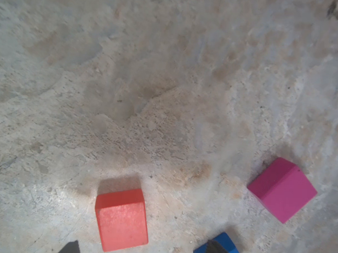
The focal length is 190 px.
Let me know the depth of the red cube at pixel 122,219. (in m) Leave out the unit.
0.111
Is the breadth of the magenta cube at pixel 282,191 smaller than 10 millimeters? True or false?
false
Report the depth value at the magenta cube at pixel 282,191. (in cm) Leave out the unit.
12.0
